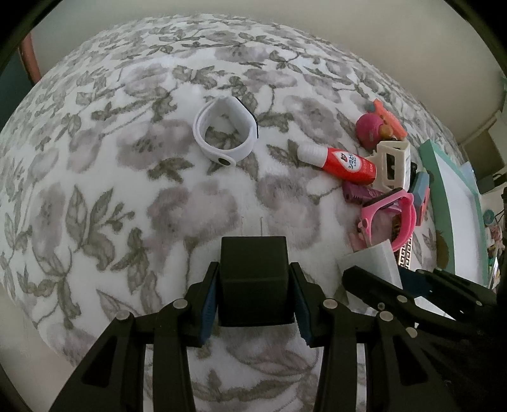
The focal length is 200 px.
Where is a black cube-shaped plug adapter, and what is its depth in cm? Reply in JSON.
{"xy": [254, 296], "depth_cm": 9.7}
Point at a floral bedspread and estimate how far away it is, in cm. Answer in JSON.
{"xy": [117, 213], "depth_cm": 12.1}
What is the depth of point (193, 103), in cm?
16.3
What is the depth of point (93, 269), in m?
0.105
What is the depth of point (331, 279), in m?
0.135
